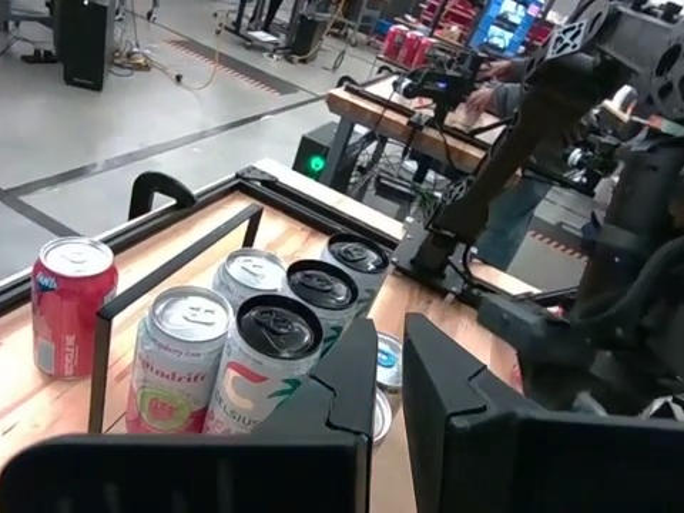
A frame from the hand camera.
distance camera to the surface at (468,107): 74 in
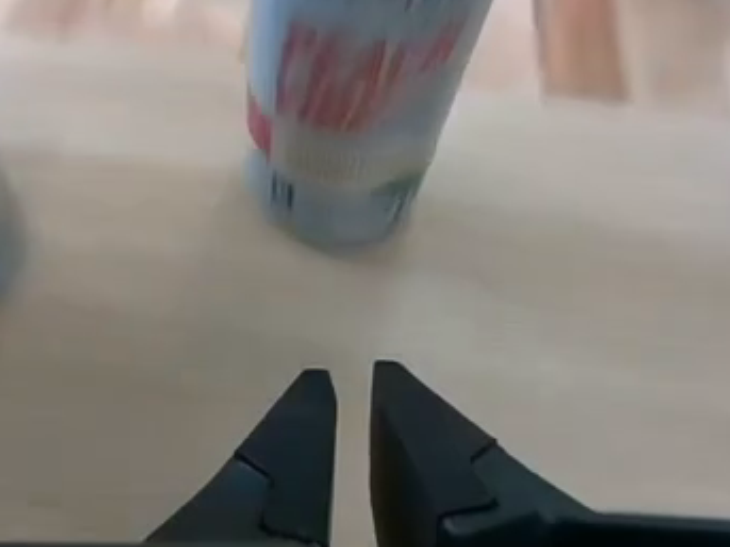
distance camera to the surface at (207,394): 7 in
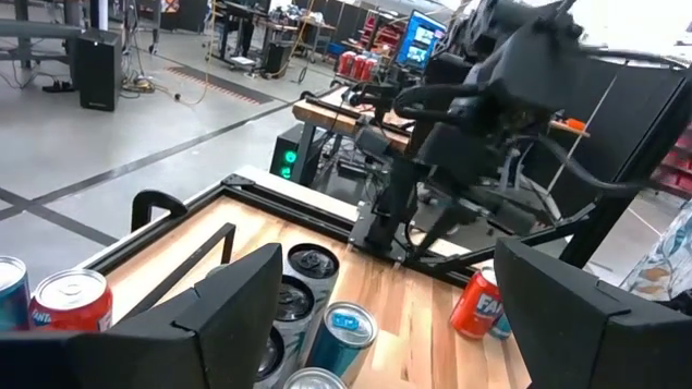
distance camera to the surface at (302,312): 12 in
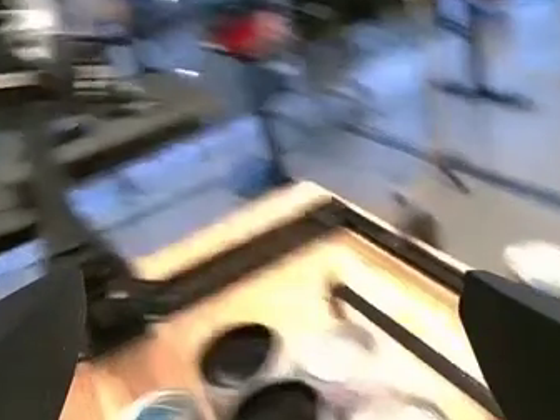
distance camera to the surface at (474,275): 4 in
